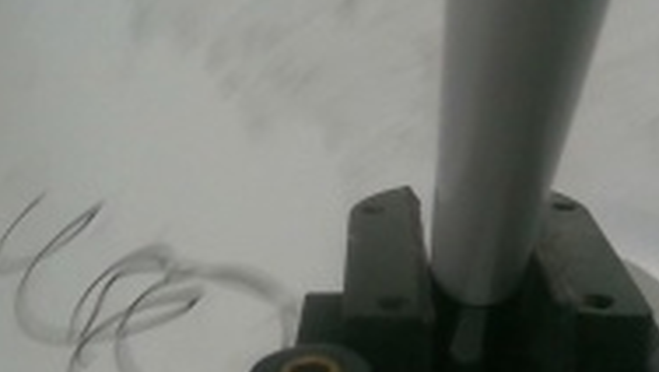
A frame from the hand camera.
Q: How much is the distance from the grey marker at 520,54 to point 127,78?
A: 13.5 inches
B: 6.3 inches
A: B
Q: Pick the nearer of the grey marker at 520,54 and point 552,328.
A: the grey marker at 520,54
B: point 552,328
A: A
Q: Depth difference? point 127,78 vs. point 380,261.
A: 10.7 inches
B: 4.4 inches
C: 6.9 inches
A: B
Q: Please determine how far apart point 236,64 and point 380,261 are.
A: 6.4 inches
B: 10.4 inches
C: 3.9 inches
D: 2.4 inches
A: C
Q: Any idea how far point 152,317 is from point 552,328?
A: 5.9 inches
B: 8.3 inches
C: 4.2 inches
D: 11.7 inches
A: C
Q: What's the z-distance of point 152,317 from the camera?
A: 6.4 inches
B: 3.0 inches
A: A
